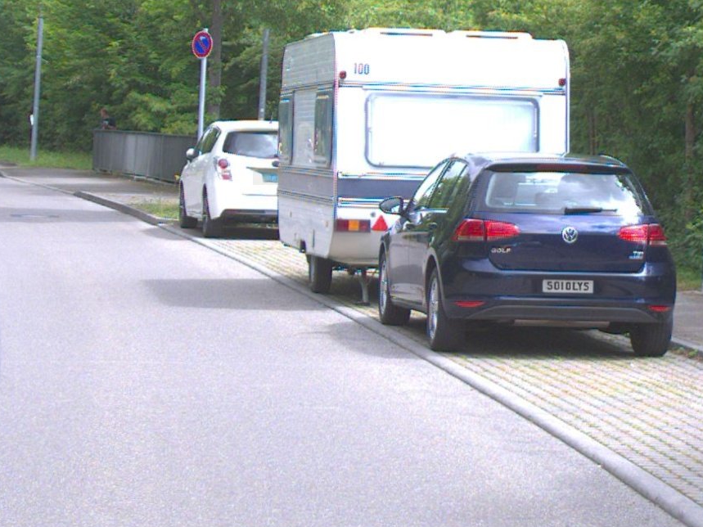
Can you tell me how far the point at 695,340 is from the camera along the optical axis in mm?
21450

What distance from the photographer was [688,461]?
13867mm

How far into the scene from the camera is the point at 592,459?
14.1 m

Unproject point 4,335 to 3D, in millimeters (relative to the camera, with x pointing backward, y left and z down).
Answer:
(-21835, 2696, 553)

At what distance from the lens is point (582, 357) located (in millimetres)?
20435

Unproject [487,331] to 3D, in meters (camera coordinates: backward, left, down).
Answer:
(-20.08, -0.97, 0.49)

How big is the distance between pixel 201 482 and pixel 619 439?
2645 millimetres

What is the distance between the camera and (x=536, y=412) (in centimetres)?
1621

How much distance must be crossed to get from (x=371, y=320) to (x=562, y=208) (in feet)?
15.2

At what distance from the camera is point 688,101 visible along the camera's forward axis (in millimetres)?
33242

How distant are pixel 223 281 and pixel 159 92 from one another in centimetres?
4060

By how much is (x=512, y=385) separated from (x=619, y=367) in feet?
6.16

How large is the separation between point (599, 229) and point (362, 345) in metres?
2.47

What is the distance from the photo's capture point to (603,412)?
1623 cm

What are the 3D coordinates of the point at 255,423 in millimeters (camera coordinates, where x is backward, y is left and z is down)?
(-15593, 531, 881)

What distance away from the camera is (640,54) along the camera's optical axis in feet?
110

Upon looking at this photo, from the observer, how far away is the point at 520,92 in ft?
82.3

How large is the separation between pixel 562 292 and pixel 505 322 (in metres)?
0.46
